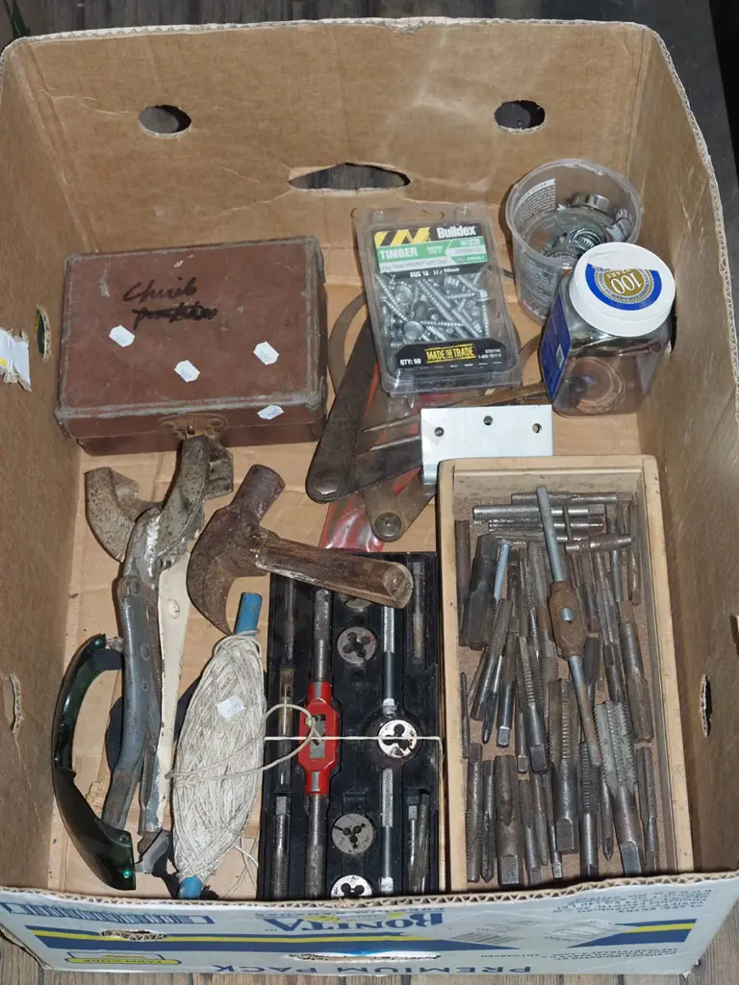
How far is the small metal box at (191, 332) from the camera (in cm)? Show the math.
Opposite edges: (59, 346), (326, 346)
Real size across the view ≈ 19.0 cm
Size in the image = 326 - 59 = 267 px
Focal length ≈ 1650 px
Distance = focal length * real size / size in the image = 1650 * 19.0 / 267 = 117.4 cm
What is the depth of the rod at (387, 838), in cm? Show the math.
Opposite edges: (386, 768), (386, 894)
Real size across the view ≈ 7.9 cm
Size in the image = 894 - 768 = 126 px
Distance = focal length * real size / size in the image = 1650 * 7.9 / 126 = 103.5 cm
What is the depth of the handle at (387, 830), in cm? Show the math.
Opposite edges: (386, 768), (386, 894)
Real size across the view ≈ 7.9 cm
Size in the image = 894 - 768 = 126 px
Distance = focal length * real size / size in the image = 1650 * 7.9 / 126 = 103.5 cm
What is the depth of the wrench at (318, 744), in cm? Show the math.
Opposite edges: (318, 590), (318, 898)
Real size across the view ≈ 19.7 cm
Size in the image = 898 - 590 = 308 px
Distance = focal length * real size / size in the image = 1650 * 19.7 / 308 = 105.5 cm
